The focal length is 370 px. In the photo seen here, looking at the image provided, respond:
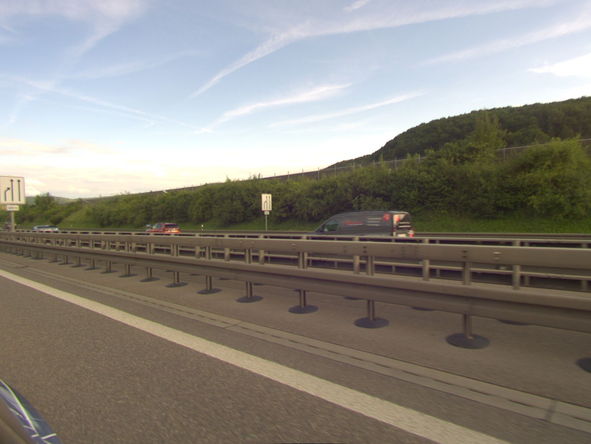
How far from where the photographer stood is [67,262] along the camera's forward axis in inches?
565

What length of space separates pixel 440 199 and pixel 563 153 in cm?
851

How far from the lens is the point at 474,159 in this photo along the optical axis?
2929 cm

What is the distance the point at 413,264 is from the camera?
619 centimetres

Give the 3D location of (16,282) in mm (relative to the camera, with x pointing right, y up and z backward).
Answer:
(-7534, -1602, -10330)

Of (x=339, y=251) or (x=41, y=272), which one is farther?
(x=41, y=272)

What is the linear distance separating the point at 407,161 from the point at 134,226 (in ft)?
158

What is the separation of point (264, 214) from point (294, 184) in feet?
15.9

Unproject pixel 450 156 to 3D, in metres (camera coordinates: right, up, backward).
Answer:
(12.97, 5.32, -30.21)

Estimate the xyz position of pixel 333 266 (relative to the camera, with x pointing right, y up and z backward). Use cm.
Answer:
(77, -86, -738)

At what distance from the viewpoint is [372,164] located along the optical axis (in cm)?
3494

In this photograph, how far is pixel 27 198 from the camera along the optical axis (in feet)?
76.2

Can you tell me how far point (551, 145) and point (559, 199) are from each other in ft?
15.0

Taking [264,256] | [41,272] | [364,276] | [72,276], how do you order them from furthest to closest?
1. [41,272]
2. [72,276]
3. [364,276]
4. [264,256]

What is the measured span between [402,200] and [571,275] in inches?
1045

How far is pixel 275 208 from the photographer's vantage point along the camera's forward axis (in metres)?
39.1

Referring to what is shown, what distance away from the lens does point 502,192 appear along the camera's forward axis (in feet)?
84.2

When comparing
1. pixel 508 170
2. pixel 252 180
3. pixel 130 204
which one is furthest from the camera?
pixel 130 204

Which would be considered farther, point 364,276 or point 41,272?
point 41,272

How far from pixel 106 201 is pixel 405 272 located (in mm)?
85969

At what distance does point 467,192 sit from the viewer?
93.1ft

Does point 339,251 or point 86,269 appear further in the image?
point 86,269

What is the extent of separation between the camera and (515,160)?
89.0 feet
